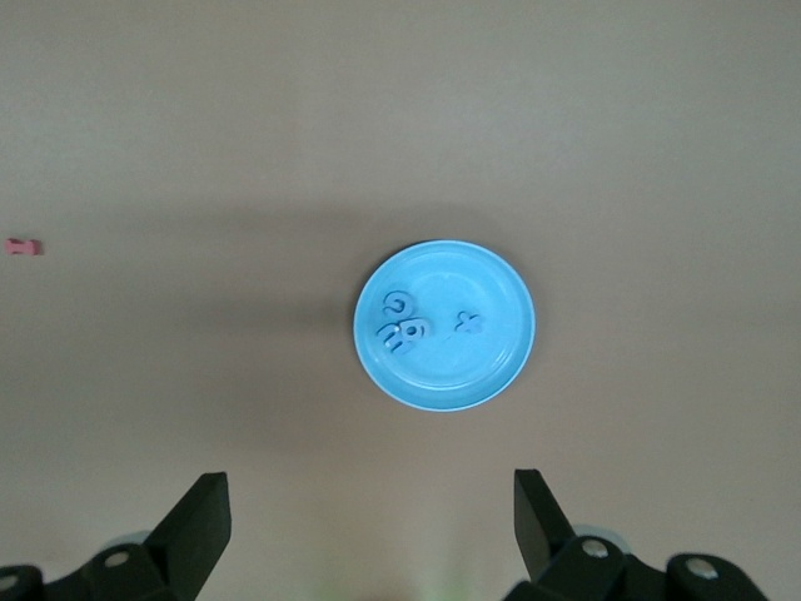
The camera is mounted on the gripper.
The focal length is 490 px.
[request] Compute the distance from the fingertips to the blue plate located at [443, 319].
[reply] Right now, the blue plate is 391 millimeters from the gripper tips.
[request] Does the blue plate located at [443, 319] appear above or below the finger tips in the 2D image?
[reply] The blue plate located at [443, 319] appears above the finger tips in the 2D image.
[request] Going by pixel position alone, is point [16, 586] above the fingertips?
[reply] No.
